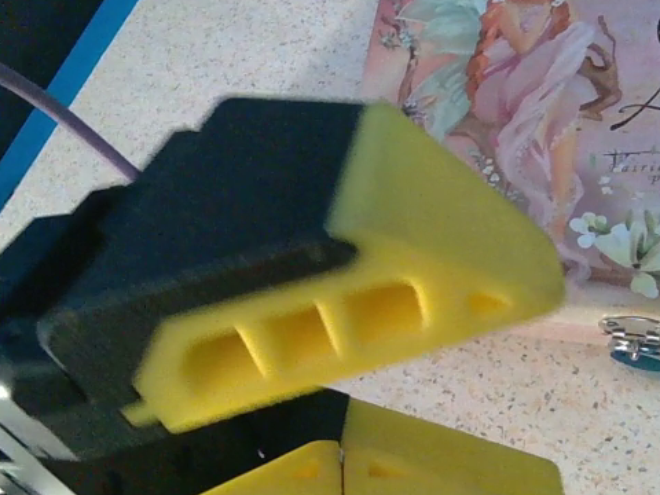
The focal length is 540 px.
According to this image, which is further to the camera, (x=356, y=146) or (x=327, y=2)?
(x=327, y=2)

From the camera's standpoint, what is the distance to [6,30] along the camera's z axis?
0.55m

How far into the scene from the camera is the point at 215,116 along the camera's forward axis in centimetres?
9.5

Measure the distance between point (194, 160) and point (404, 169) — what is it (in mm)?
33

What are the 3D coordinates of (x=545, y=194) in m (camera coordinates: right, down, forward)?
(0.079, -0.020, 0.198)

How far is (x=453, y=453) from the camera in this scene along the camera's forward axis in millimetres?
136

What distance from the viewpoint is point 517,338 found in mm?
267

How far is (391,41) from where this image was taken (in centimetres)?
25.6

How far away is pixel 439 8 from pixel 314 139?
200 millimetres

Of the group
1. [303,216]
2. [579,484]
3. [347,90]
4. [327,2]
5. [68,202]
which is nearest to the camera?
[303,216]

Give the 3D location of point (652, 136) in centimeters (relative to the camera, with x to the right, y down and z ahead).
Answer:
(11.2, -3.9, 18.7)

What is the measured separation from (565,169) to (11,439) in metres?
0.19

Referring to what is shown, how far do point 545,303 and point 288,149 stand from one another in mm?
42

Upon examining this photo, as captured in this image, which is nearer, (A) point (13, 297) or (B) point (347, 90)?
(A) point (13, 297)

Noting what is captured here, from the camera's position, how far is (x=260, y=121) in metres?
0.09

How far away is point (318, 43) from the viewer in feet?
1.32

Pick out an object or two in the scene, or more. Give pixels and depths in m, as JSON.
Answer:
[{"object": "pink box", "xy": [582, 113], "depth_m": 0.202}, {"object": "padlock", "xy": [640, 347], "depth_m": 0.193}]

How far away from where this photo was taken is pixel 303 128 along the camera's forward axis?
0.08m
